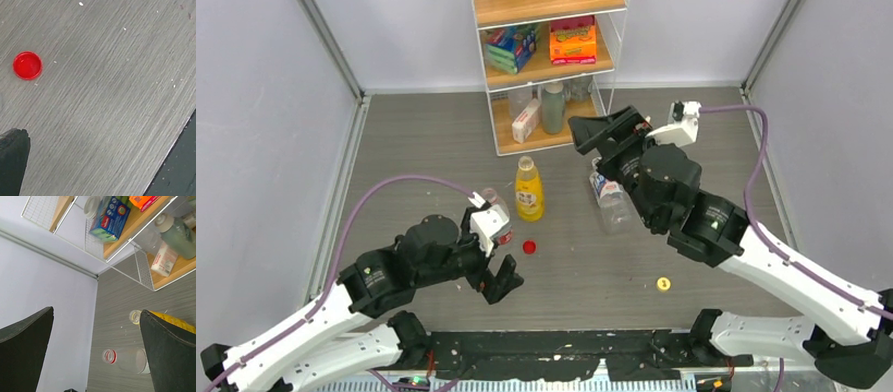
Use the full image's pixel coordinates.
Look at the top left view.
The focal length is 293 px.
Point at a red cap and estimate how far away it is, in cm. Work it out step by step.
Position in the image: (27, 65)
Edges: (13, 66), (42, 66)
Span in pixels = 42 − 13 = 29 px
Physical span ≈ 3.3 cm
Depth = focal length × physical span ÷ span in pixels = 293 × 3.3 ÷ 29 = 33.3 cm
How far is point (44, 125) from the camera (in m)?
0.332
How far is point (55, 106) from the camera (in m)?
0.337
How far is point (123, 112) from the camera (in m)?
0.346
